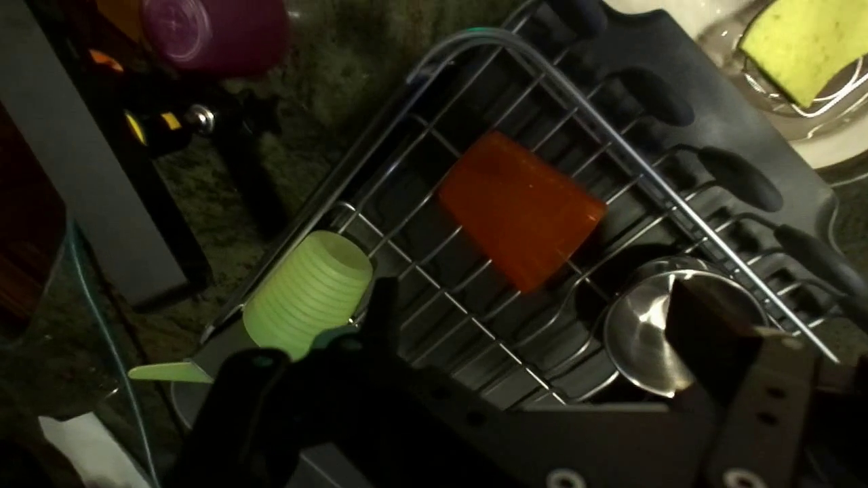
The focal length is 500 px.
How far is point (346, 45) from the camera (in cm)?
38.9
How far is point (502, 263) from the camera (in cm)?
30.9
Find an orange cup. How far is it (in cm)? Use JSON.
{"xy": [522, 210], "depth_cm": 29.3}
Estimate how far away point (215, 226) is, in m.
0.496
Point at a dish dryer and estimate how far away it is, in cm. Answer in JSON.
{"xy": [415, 238], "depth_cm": 39.9}
